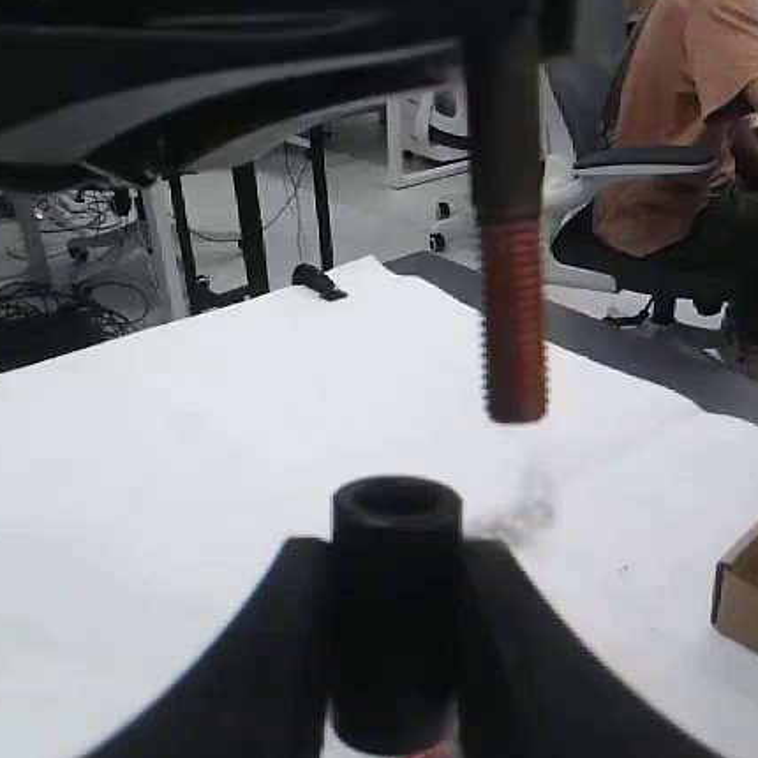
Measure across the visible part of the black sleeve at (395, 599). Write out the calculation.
Actual size: about 3.5 cm
Opposite edges: (395, 476), (395, 755)
Size in pixels = 755 - 476 = 279 px
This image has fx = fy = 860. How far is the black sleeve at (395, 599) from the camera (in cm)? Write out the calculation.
Distance = focal length * actual size / size in pixels = 860 * 3.5 / 279 = 10.8 cm
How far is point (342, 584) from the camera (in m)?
0.108
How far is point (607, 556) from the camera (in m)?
0.487
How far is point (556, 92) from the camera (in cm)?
170.0
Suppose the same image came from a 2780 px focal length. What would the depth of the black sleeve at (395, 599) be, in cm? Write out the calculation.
Distance = focal length * actual size / size in pixels = 2780 * 3.5 / 279 = 34.9 cm
